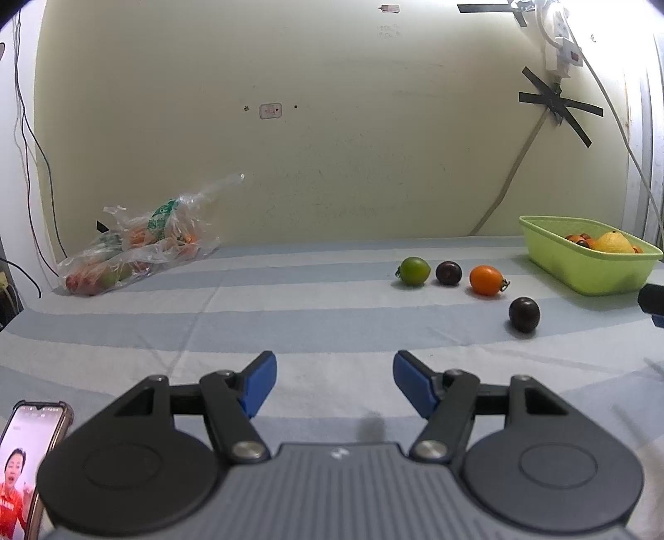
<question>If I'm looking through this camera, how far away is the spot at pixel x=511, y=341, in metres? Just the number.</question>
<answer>0.209</answer>
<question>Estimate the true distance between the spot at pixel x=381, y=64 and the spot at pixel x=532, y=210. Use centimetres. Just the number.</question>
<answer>36.5</answer>
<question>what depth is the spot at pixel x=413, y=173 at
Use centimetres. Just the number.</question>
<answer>45.6</answer>
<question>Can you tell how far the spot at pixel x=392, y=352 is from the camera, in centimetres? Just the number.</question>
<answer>21.4</answer>
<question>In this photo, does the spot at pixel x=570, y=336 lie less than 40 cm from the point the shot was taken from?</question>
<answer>yes</answer>
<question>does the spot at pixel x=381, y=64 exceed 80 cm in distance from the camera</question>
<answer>no</answer>
